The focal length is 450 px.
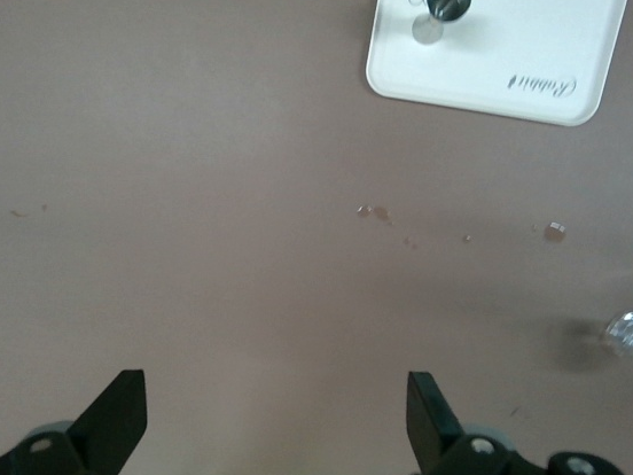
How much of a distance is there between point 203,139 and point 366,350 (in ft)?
1.27

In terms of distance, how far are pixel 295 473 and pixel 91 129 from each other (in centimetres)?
61.2

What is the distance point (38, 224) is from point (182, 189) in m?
0.23

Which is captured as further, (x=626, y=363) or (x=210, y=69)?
(x=626, y=363)

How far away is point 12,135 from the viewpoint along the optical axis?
2.073ft

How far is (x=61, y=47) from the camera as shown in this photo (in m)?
0.61

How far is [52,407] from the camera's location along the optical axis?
0.71 meters

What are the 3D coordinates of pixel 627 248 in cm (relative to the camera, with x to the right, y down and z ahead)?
(43.2, 1.5, 62.5)

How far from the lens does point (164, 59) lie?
604 millimetres

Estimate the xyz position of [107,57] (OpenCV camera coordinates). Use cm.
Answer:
(-29.3, -25.1, 60.7)

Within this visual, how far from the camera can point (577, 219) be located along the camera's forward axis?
2.035ft

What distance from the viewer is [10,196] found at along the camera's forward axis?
649 mm

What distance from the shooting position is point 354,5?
582mm

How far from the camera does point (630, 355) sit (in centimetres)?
65.1

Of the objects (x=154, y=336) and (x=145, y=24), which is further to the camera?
(x=154, y=336)

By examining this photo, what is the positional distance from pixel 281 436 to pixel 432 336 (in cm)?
28.4
